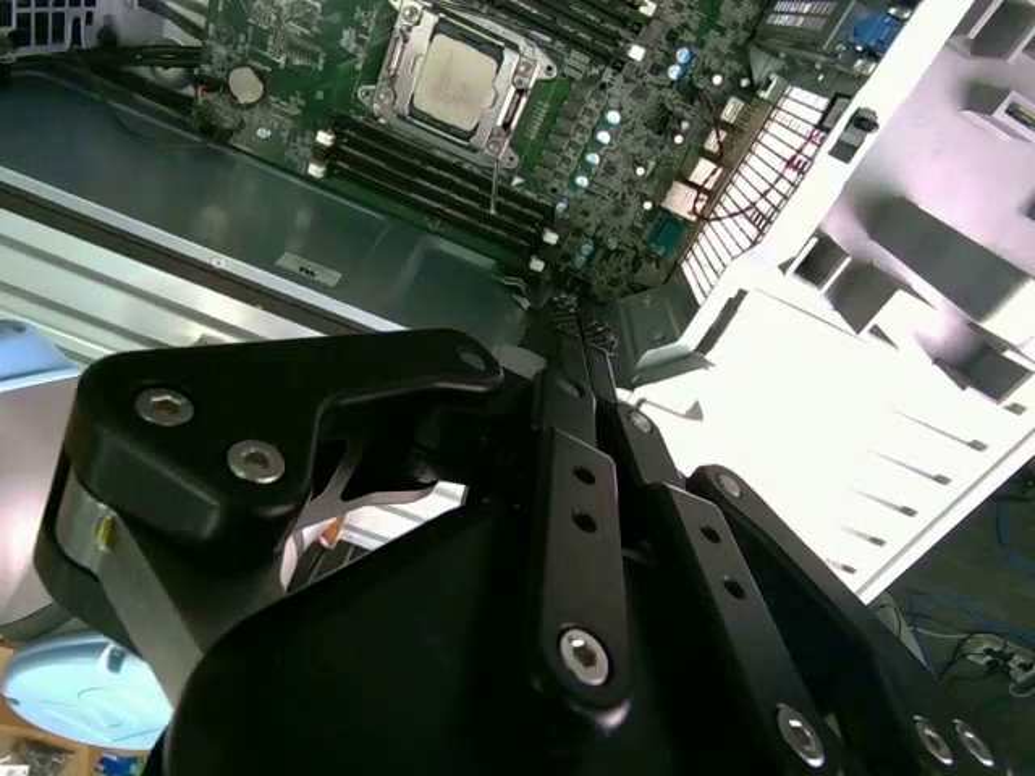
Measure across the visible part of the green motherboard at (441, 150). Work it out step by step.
Physical size ≈ 29.6 cm
Endpoints: (241, 150), (730, 150)
Size in the image = 730 − 241 = 489 px
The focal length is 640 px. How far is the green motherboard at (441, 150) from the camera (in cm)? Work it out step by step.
Distance from the camera = focal length × physical size / size in the image = 640 × 29.6 / 489 = 38.7 cm
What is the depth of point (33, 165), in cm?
29.4
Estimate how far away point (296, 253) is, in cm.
32.8
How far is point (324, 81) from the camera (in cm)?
37.6
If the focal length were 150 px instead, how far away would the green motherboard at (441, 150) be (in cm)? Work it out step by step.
Distance from the camera = focal length × physical size / size in the image = 150 × 29.6 / 489 = 9.1 cm
